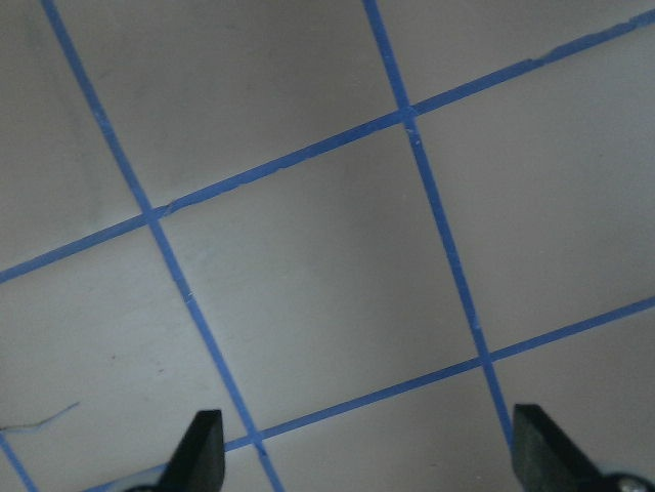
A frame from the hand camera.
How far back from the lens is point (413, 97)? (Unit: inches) 15.5 inches
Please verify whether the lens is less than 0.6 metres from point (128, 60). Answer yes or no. Yes
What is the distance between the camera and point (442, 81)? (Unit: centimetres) 39.0 centimetres
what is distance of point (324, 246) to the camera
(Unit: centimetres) 42.7 centimetres
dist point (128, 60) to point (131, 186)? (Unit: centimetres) 10.3 centimetres
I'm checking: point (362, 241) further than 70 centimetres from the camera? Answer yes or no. No
